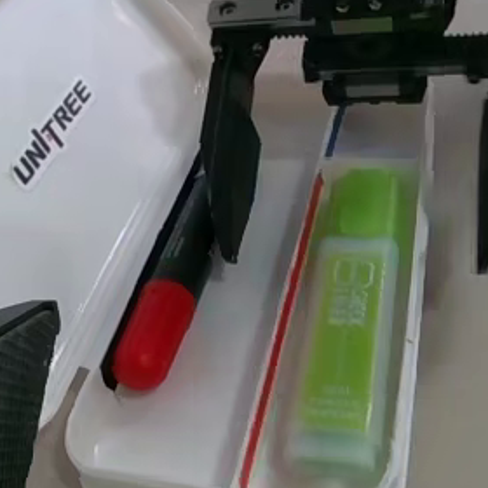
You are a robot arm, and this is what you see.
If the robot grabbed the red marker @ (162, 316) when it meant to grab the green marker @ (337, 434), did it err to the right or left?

left

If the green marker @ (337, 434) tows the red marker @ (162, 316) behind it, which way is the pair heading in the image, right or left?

right

